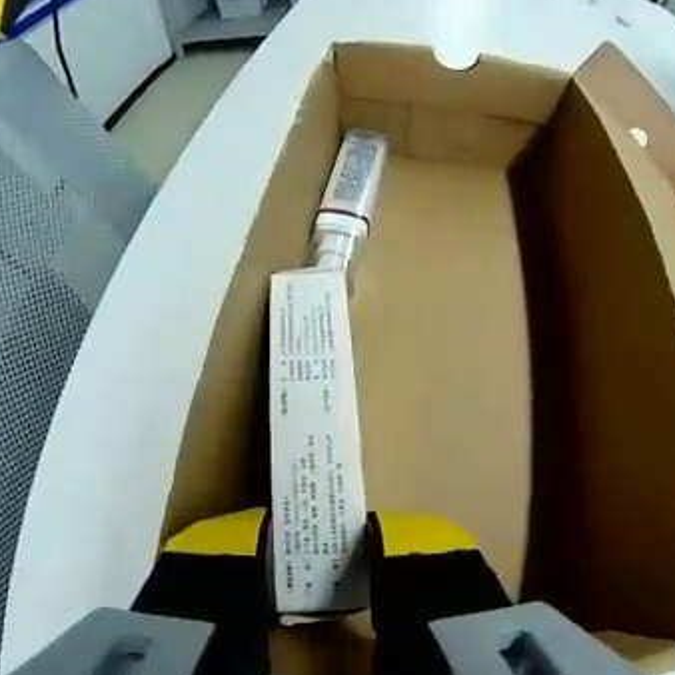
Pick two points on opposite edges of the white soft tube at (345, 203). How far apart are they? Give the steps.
True size ≈ 2.7 cm
Opposite edges: (324, 197), (372, 212)
Apparent size = √((372 − 324)² + (212 − 197)²) = 50 px
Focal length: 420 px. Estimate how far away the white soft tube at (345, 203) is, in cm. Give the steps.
Distance from the camera = focal length × true size / apparent size = 420 × 2.7 / 50 = 22.7 cm
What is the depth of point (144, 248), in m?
0.253
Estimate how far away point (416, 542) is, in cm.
8.9
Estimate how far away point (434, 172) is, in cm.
26.8
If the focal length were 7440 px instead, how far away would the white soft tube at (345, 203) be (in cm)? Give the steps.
Distance from the camera = focal length × true size / apparent size = 7440 × 2.7 / 50 = 401.8 cm
